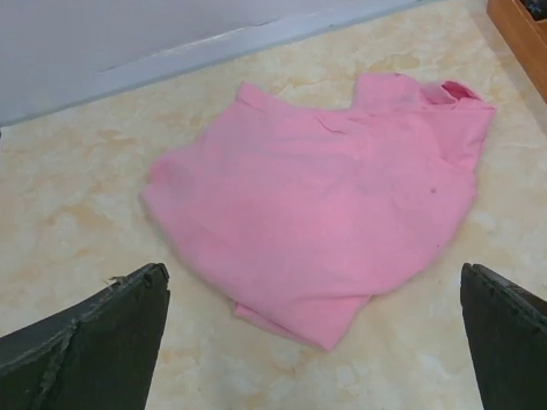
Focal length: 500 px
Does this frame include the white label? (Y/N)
N.
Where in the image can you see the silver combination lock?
I'd need a view that shows the silver combination lock, and this one doesn't.
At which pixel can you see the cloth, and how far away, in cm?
(325, 213), 41 centimeters
